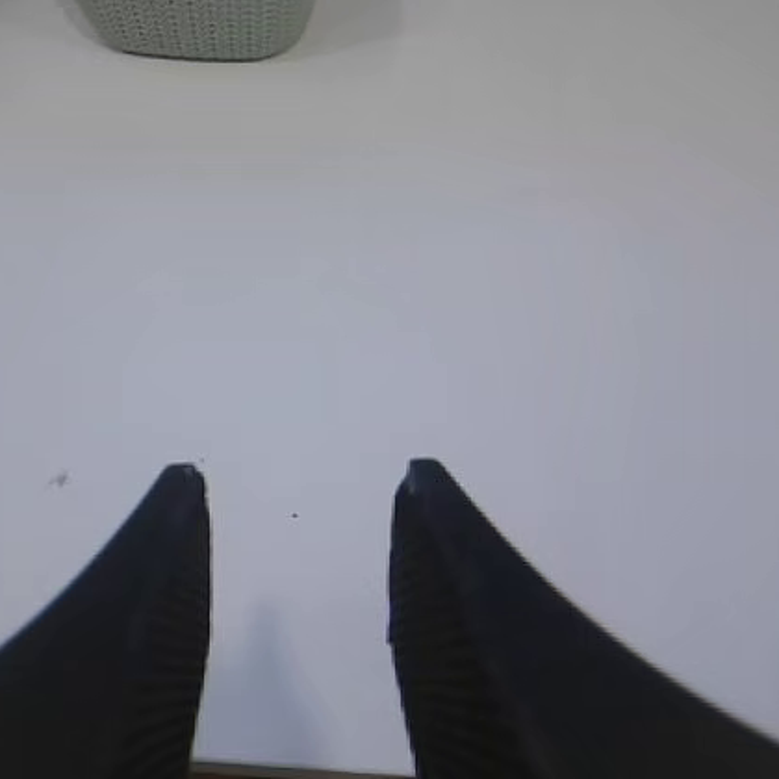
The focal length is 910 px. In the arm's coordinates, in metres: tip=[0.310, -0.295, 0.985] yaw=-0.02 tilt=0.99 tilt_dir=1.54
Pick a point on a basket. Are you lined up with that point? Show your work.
Basket: at (236, 4)
Where the gripper would land, going straight down: (274, 726)
Error right in the picture ≈ -0.020 m
Error up in the picture ≈ 0.353 m
Picture right, in the arm's axes = (cos(yaw), sin(yaw)) = (cos(-0.02), sin(-0.02)) = (1.000, -0.020)
Picture up, in the arm's axes = (-sin(yaw), cos(yaw)) = (0.020, 1.000)
Move = error right * picture right + error up * picture up = -0.020 * (1.000, -0.020) + 0.353 * (0.020, 1.000) = (-0.013, 0.353) m
Goal = tip + move = (0.310, -0.295) + (-0.013, 0.353) = (0.297, 0.058) m
Length of the move = sqrt((-0.013)^2 + 0.353^2) = 0.353 m
Lined up (within 0.02 m)? 0.353 >= 0.02, so no
